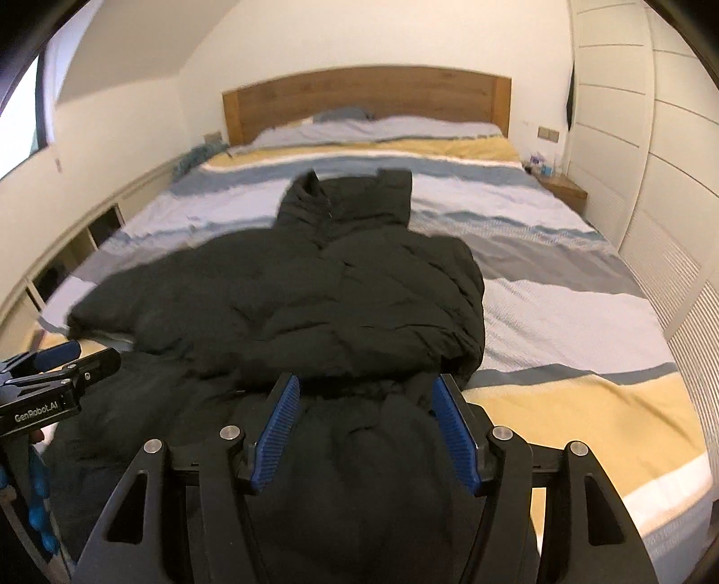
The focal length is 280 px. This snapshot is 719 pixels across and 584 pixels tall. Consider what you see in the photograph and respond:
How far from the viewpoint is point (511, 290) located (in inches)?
15.52

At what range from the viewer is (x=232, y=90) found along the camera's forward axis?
1.283 metres

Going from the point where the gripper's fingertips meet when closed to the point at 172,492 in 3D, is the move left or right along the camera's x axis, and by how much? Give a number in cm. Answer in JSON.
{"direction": "left", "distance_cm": 5.5}

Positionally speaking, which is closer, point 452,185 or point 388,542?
point 388,542

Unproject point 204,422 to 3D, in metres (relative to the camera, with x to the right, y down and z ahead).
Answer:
(-0.147, 0.108, 0.210)

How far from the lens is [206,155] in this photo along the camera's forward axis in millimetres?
1407

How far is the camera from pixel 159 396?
216mm

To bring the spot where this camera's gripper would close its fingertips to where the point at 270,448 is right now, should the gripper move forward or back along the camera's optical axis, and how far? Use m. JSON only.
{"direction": "back", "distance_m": 0.056}

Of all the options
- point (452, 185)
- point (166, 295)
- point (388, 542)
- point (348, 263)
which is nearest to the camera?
point (388, 542)

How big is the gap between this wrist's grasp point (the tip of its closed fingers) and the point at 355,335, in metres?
0.108

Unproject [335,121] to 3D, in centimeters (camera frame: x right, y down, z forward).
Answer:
(-15.7, -104.7, 131.1)

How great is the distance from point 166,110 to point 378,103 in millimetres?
1524

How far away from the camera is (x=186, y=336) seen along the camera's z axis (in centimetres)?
28.8

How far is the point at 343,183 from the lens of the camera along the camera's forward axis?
58.2cm

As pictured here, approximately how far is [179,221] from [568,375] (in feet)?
3.374

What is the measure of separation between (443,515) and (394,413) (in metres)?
0.094

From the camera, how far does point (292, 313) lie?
263mm

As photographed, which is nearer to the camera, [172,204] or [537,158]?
[172,204]

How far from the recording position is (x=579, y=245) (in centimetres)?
50.5

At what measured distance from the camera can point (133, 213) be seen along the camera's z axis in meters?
1.261

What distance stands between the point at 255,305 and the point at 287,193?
388 millimetres

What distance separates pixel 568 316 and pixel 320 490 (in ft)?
1.354

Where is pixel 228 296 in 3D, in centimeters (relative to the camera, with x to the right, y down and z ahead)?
(-16.5, -1.3, 31.3)

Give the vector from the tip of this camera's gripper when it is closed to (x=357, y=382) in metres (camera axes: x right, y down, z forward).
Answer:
(-0.006, 0.030, 0.108)

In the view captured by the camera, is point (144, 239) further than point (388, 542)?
Yes

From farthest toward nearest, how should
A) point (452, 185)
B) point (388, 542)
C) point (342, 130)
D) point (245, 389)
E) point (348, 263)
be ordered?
point (342, 130), point (452, 185), point (348, 263), point (245, 389), point (388, 542)

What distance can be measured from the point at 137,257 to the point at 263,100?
1439 millimetres
